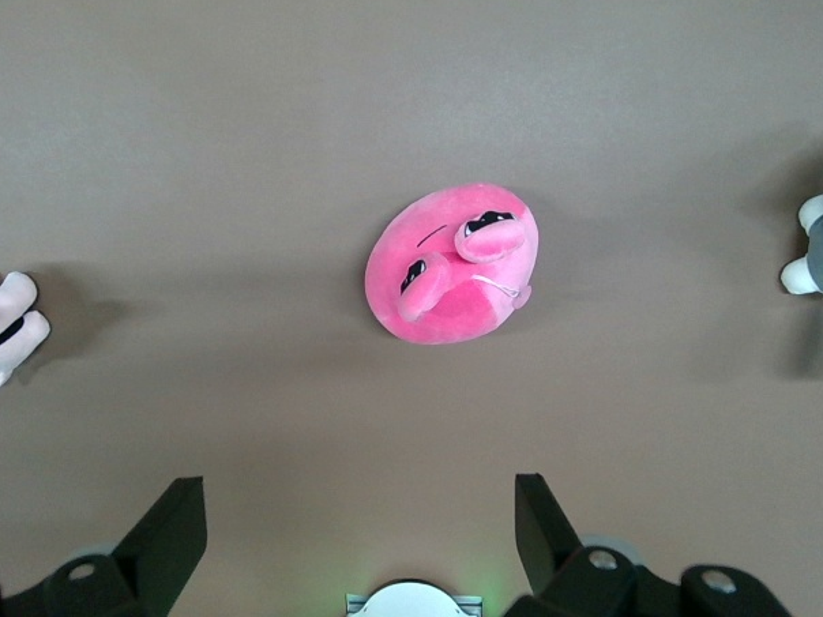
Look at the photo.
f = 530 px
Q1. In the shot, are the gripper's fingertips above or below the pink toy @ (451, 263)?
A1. below

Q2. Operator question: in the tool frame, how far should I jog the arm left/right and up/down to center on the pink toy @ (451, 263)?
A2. 2.5 in right and 2.0 in up

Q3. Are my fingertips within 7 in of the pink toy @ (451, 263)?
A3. nope

